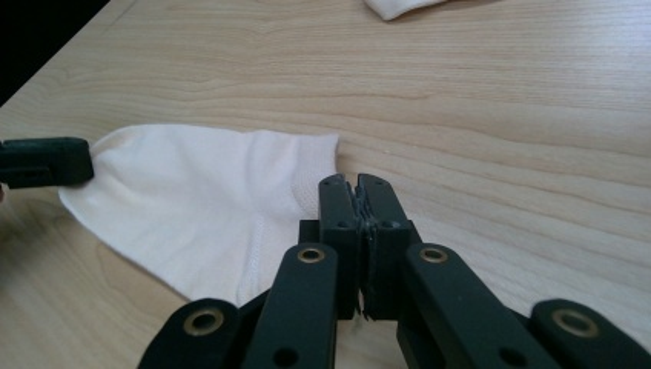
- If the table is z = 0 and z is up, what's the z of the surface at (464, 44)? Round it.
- Its height is 0.00 m.
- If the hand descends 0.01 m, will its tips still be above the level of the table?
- Yep
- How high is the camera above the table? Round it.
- The camera is at 0.12 m.
